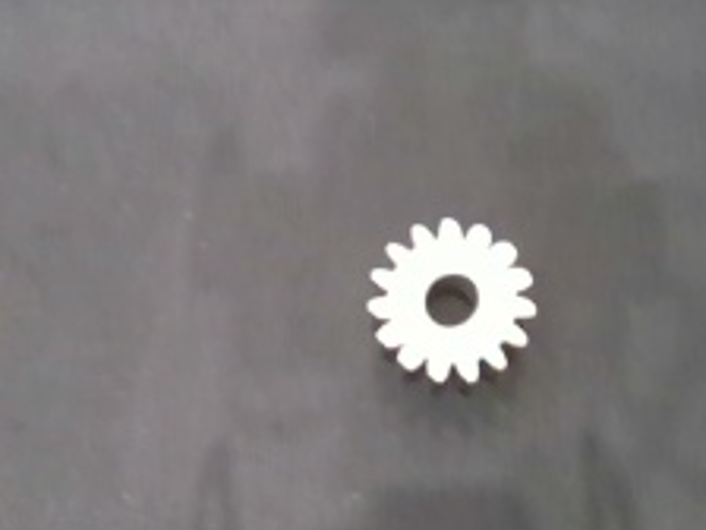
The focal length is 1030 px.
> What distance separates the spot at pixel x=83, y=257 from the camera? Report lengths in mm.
300mm.
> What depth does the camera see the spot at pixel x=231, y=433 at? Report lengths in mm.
288mm.
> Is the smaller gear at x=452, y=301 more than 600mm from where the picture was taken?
No.
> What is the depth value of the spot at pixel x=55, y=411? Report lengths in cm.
29cm.
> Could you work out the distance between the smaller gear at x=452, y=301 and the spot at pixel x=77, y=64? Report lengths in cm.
14cm.
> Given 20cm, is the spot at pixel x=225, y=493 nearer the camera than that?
No.
